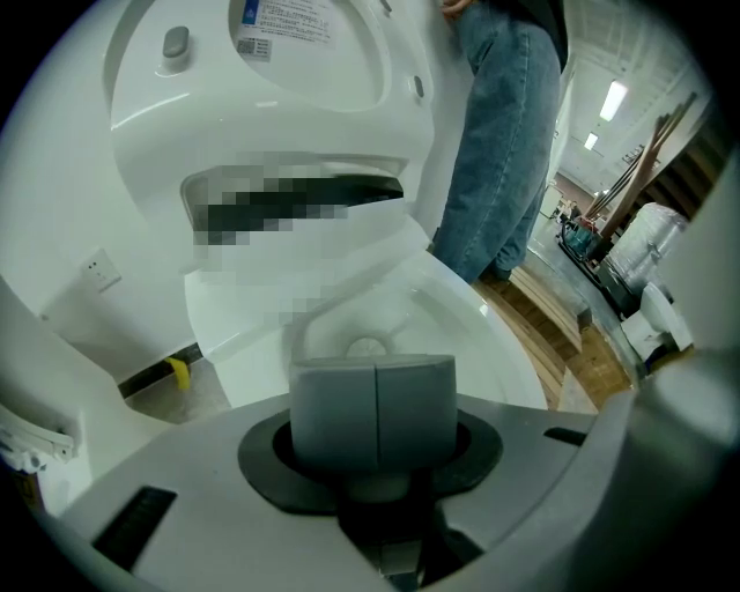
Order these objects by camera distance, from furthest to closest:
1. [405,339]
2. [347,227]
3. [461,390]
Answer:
[405,339] > [461,390] > [347,227]

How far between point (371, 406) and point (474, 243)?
19.65 inches

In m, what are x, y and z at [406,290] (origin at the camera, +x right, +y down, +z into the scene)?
(0.078, -0.015, 0.355)

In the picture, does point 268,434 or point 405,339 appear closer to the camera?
point 268,434

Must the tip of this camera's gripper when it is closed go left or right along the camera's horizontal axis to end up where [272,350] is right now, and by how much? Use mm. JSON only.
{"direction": "left", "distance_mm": 115}

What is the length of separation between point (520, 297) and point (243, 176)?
1.05 meters

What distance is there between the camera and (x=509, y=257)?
63.7cm

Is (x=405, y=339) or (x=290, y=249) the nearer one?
(x=290, y=249)

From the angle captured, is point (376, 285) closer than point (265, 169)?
No

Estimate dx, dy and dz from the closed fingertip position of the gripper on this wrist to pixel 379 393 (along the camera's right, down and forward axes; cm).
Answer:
(-0.4, -2.0, -5.4)

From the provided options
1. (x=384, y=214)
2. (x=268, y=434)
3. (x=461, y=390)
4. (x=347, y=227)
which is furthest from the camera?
(x=461, y=390)

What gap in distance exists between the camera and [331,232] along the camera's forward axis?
206mm

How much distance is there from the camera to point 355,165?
0.21 m

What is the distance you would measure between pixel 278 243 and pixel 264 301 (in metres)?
0.07

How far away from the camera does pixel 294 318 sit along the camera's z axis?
7.84 inches

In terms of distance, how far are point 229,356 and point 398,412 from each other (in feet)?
0.64

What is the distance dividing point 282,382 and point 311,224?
0.17m

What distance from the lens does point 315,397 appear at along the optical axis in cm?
5.5

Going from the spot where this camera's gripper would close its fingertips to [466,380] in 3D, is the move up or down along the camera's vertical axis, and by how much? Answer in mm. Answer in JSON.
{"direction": "down", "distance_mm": 109}

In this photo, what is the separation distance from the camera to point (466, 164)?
0.972 ft

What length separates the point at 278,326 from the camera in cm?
18.8

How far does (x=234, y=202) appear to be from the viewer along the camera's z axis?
0.450 ft

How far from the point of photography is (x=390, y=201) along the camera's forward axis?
0.843 feet

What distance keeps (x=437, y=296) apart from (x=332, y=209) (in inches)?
9.35

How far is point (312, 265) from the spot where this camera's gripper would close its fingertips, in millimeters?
157

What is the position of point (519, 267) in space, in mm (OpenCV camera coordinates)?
(873, -176, 817)

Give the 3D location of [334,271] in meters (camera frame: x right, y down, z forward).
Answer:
(-0.045, -0.035, 0.225)
